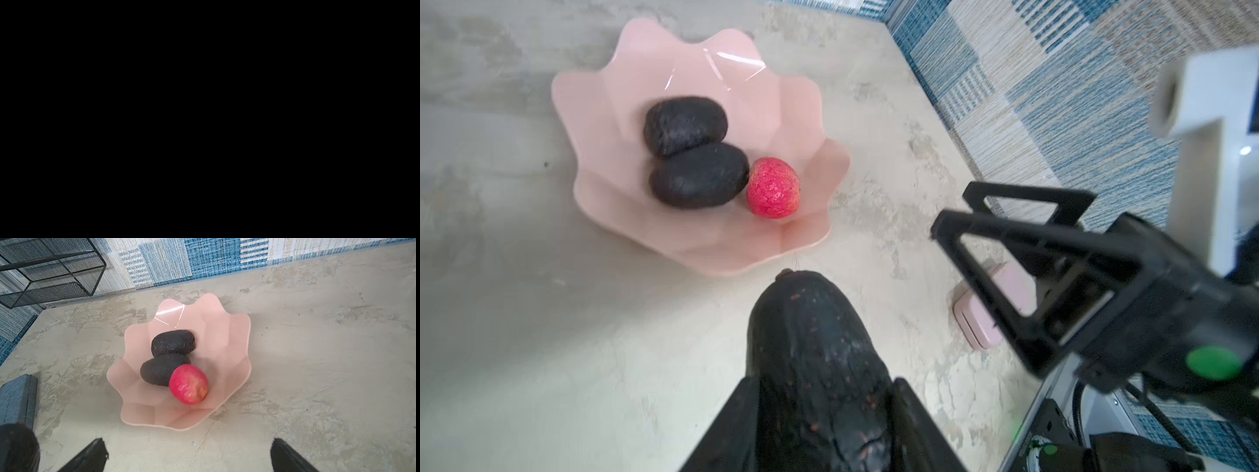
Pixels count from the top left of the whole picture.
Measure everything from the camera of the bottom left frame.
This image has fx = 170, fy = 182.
1. Distance the end effector must still advance to draw even with the pale-pink scalloped fruit bowl at pixel (226, 336), in centimeters? Round it. Just the number.
23
2. Does the hand's line of travel pass the pale-pink scalloped fruit bowl at pixel (226, 336) at a distance of 5 cm or less?
no
